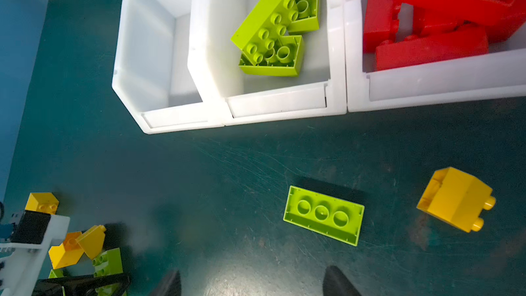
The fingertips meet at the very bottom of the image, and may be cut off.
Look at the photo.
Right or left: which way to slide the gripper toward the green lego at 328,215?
right
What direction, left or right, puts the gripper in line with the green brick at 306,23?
right
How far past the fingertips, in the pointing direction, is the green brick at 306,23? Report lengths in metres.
0.194 metres
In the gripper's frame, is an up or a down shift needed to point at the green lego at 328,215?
down
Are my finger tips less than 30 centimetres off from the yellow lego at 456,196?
yes
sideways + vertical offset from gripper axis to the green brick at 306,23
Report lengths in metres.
right by 0.059 metres, up by 0.104 metres
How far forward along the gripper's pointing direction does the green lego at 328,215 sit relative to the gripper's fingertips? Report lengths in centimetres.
9.5 centimetres
